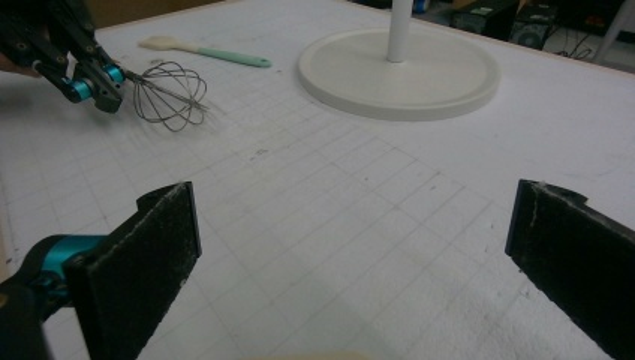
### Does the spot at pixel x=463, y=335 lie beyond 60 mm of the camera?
Yep

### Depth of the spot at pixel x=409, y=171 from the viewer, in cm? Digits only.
23.0

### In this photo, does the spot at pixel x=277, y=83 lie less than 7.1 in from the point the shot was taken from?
Nope

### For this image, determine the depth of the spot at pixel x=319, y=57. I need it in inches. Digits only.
14.1

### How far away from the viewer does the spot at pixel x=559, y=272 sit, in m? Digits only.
0.076

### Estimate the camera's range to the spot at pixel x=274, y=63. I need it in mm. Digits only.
377

